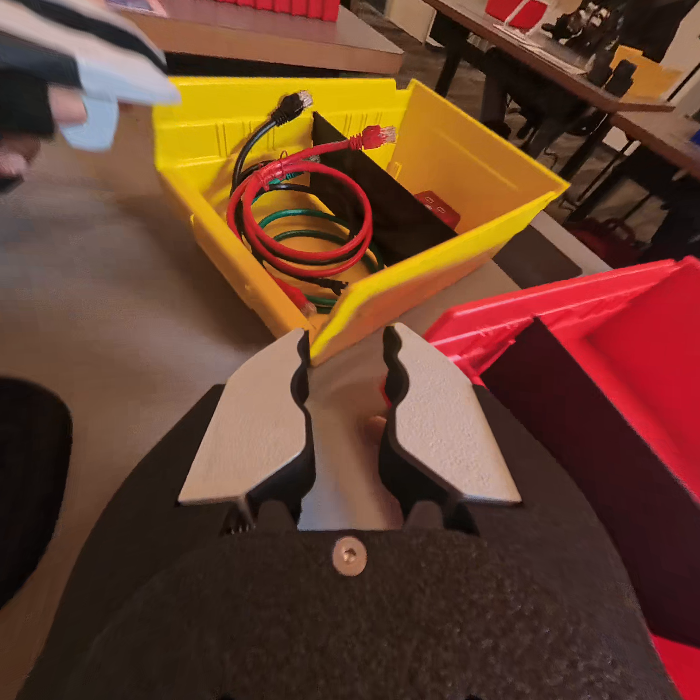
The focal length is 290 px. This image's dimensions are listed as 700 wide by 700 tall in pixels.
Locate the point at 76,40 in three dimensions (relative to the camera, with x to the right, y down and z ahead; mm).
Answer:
(-141, -160, 152)

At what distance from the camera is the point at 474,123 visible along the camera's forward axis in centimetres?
30.3

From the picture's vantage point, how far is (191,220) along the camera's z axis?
0.703 feet

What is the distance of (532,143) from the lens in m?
1.829

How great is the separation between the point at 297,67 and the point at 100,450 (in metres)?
0.643

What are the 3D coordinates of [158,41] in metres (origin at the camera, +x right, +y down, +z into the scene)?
(-0.251, -0.402, 0.383)

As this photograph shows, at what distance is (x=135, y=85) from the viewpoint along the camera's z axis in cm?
17.0

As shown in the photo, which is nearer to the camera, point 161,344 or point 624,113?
point 161,344

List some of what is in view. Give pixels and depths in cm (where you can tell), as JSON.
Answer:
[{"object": "yellow bin", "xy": [447, 166], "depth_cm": 34.0}, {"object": "green cord", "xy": [299, 217]}, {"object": "red cord", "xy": [303, 261]}, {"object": "dark divider", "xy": [591, 473], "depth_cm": 18.8}, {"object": "black cord", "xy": [255, 137]}, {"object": "black divider", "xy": [378, 204], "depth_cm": 27.1}]

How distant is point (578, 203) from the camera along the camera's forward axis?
228.7cm

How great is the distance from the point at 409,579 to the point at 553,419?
0.201 meters

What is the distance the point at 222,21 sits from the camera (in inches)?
16.37

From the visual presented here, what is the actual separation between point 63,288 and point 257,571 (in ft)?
0.869

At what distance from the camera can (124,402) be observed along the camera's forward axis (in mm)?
183

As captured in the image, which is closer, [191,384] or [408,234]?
[191,384]

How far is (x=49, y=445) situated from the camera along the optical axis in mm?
152

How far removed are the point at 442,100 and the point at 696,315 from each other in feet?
1.036
